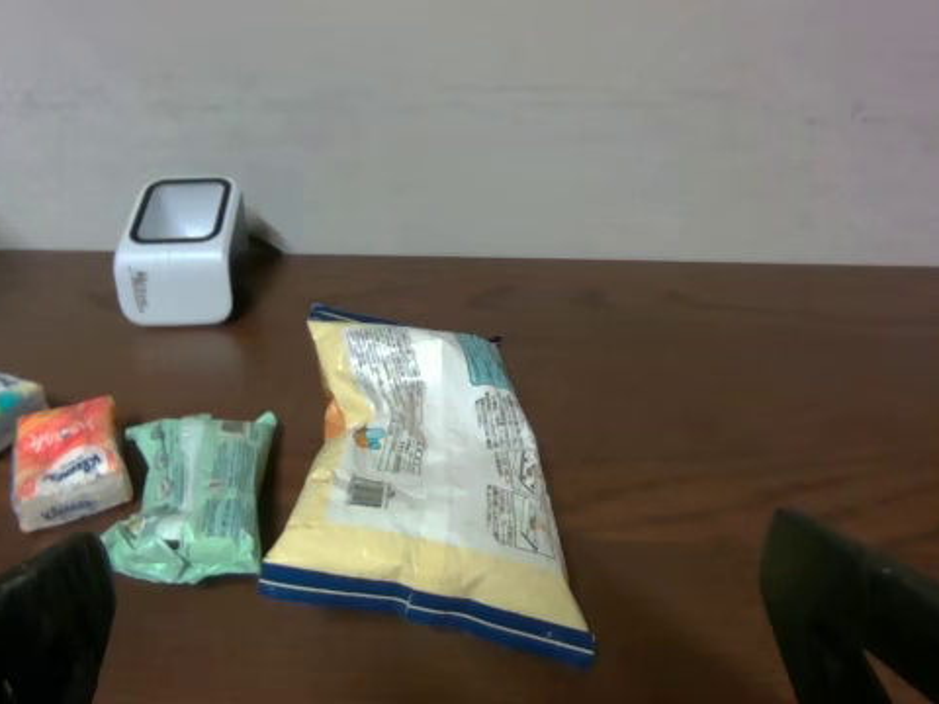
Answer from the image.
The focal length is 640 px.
Prompt: For a loop over y counting down from height-1 in top-left-origin pixel coordinates, which is reached first, the white scanner or the teal packet at pixel 186,540?
Response: the teal packet

Prompt: Which would a tape measure from the camera show a bigger reading for, the teal packet at pixel 186,540 or the white scanner?
Response: the white scanner

Prompt: Hit the white scanner from its right side, as seen in the image: would it move toward the picture's middle?
Response: no

Prompt: Treating the picture as a map oriented with south at the top, which is further south: the white scanner or the teal packet at pixel 186,540?
Response: the white scanner

